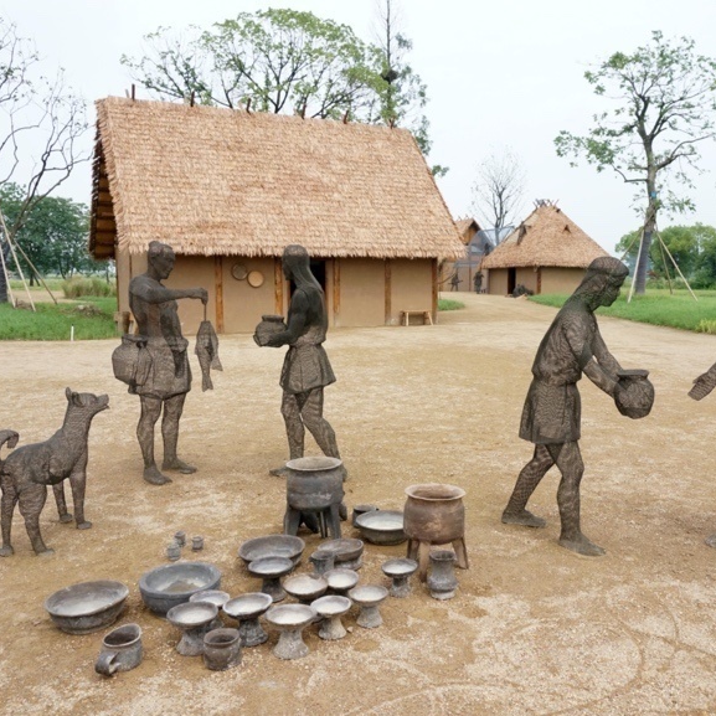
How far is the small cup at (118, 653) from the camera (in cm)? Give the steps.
Edge pixels: (115, 627), (115, 674)
Physical size ≈ 20.3 cm
Size in the image = 674 − 627 = 47 px
Focal length ≈ 690 px
Depth = focal length × physical size ÷ size in the image = 690 × 20.3 ÷ 47 = 298.0 cm
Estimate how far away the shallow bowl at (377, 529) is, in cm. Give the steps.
Edge pixels: (354, 527), (404, 527)
Physical size ≈ 32.0 cm
Size in the image = 404 − 354 = 50 px
Depth = focal length × physical size ÷ size in the image = 690 × 32.0 ÷ 50 = 441.6 cm
